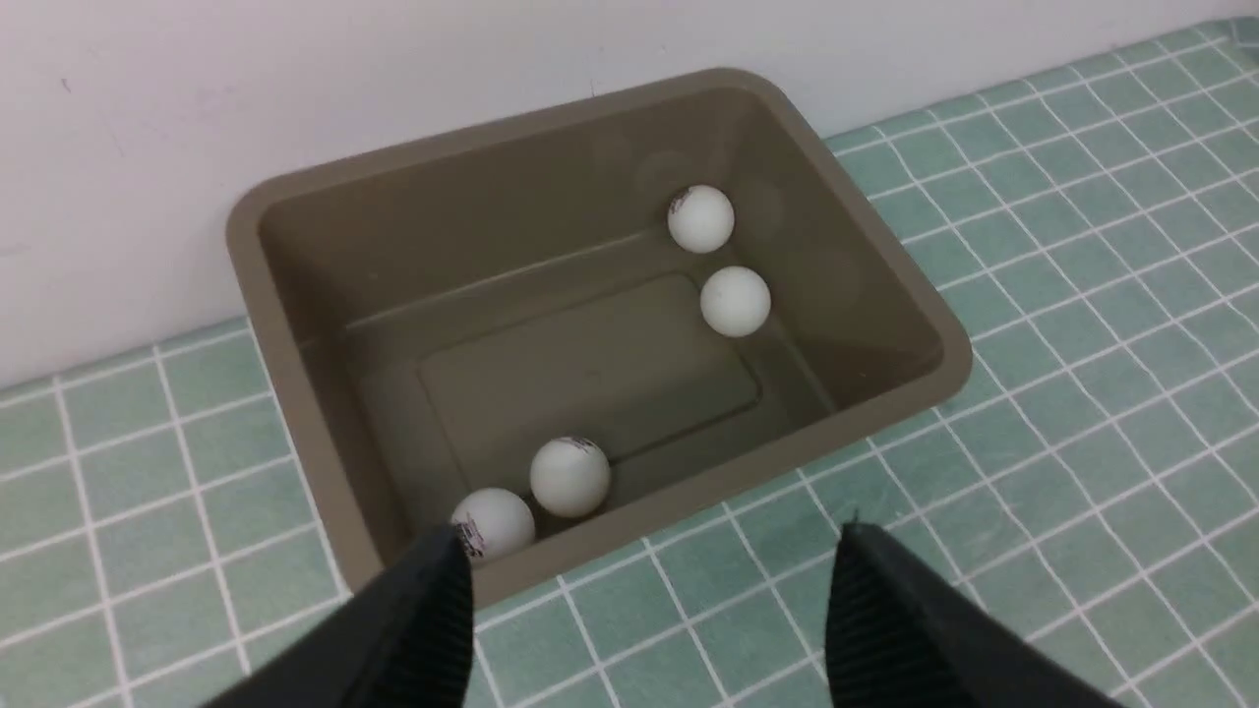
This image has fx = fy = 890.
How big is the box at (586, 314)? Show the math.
Real size ≈ 30.3 cm
Edge pixels: (289, 425), (873, 209)
Size in pixels = sqrt((873 - 289)^2 + (425 - 209)^2) = 623 px
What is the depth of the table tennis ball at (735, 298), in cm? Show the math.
Real size ≈ 3.9 cm
Edge pixels: (735, 266), (735, 336)
Size in pixels = 336 - 266 = 70 px
Depth = focal length * real size / size in pixels = 890 * 3.9 / 70 = 49.6 cm
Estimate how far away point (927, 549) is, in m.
0.466
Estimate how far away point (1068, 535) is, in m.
0.481
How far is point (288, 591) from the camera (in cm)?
41.7
